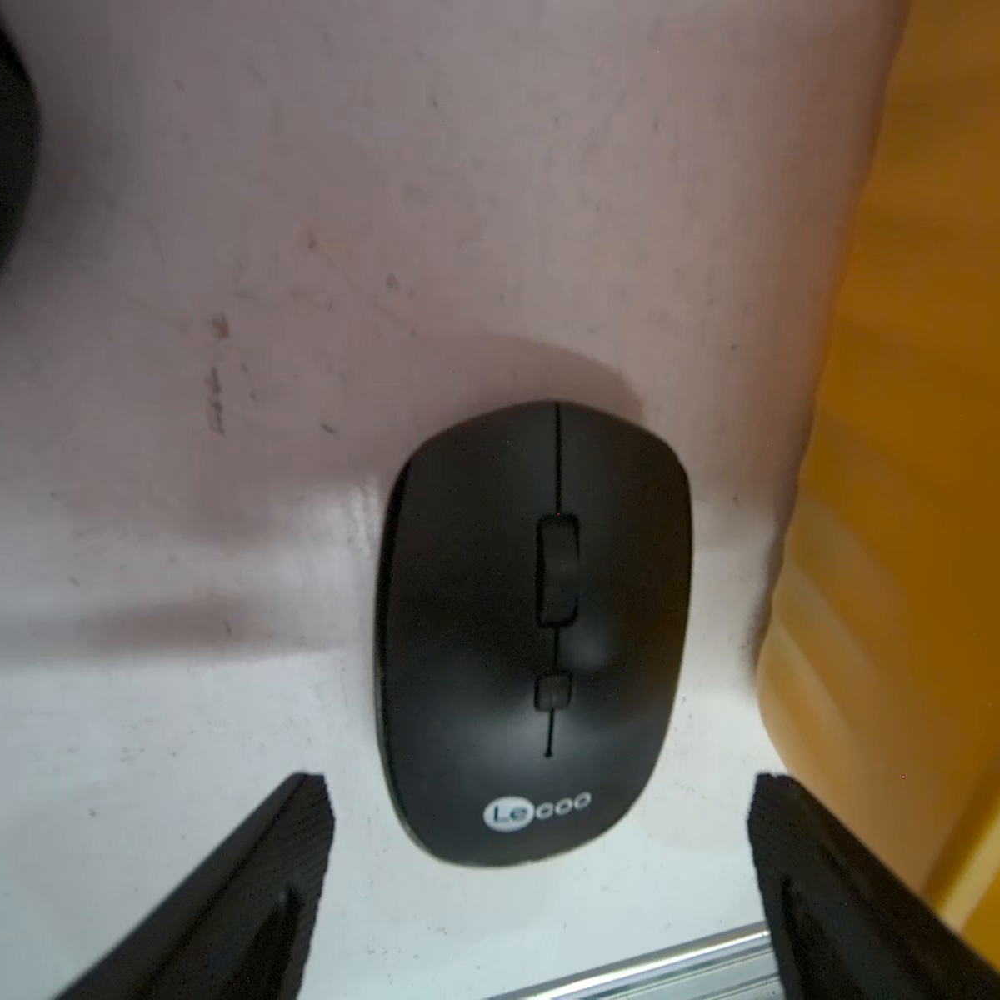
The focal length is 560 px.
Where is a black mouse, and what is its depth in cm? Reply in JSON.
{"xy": [536, 532], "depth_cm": 8.8}
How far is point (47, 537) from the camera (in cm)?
9.1
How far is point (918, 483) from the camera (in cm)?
8.4
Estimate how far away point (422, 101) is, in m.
0.076
